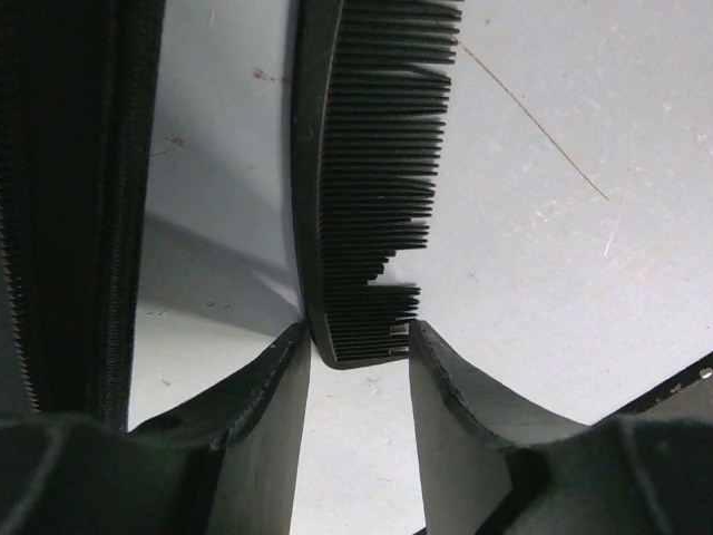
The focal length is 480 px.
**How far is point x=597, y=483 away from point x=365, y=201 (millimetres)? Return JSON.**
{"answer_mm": 97}

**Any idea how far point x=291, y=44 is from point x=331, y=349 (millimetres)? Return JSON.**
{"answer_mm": 92}

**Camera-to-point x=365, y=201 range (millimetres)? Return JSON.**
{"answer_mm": 122}

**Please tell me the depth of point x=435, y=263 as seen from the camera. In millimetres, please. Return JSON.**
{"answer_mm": 139}

